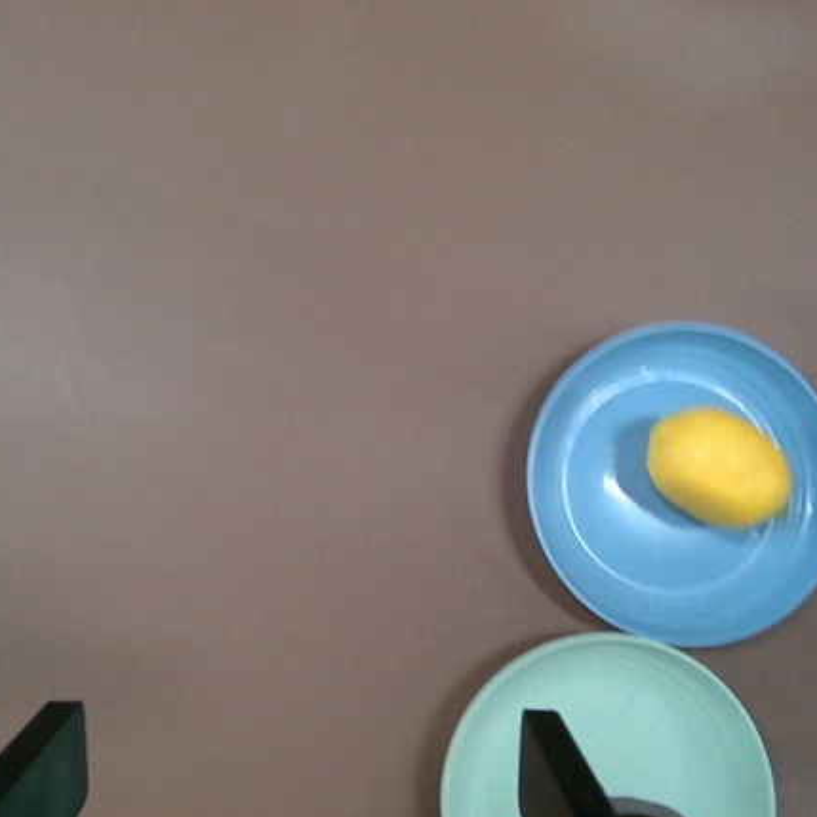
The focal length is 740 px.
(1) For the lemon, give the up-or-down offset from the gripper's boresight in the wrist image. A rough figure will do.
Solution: 4 cm up
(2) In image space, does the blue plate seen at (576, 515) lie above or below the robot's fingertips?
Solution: Above
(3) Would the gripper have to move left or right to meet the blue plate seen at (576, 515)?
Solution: Right
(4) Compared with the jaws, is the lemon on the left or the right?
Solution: Right
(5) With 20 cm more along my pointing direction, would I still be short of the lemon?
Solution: Yep
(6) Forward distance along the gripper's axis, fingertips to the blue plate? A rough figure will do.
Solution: Roughly 30 cm
